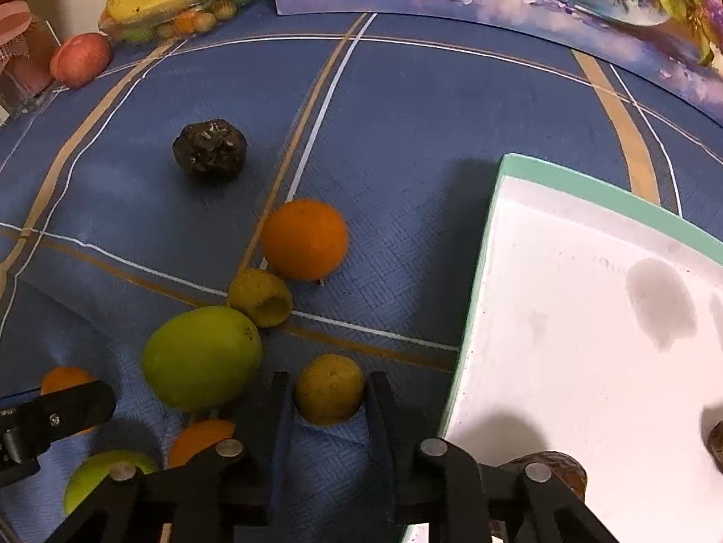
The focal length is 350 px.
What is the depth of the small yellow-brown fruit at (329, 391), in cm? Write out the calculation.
Real size ≈ 2.5 cm
Edges: (329, 353), (329, 427)
Apparent size = 427 - 353 = 74 px
Depth = focal length × real size / apparent size = 350 × 2.5 / 74 = 11.8 cm
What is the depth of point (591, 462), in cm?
9.9
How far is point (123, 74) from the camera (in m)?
0.282
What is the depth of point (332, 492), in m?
0.117
